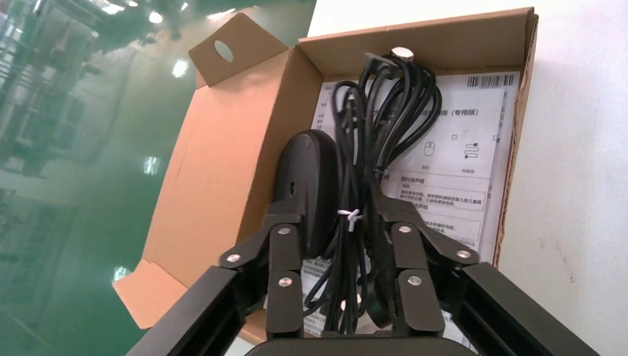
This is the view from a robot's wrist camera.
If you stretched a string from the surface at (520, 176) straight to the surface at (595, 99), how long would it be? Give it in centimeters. around 6.5 centimetres
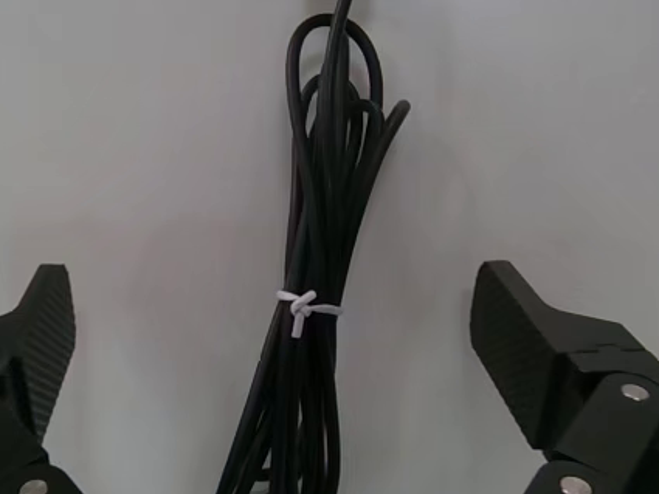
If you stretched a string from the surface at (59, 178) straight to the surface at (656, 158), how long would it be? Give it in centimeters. around 15.2 centimetres
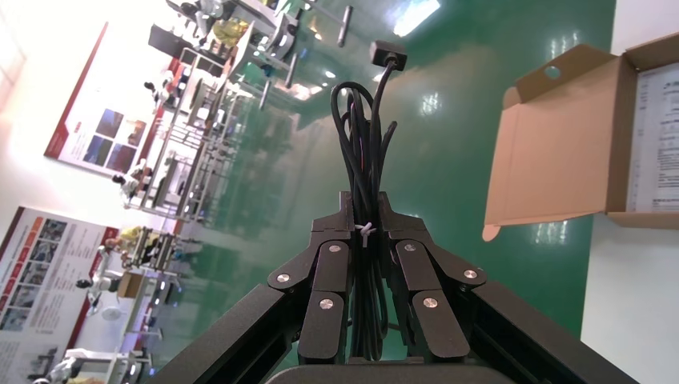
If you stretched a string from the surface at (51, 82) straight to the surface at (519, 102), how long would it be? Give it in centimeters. around 731.7 centimetres
